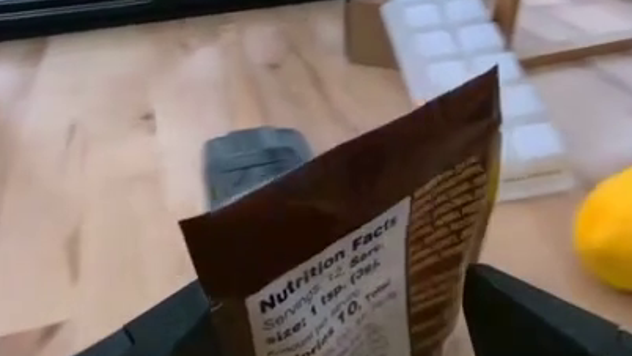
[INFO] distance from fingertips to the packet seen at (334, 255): 2.7 centimetres
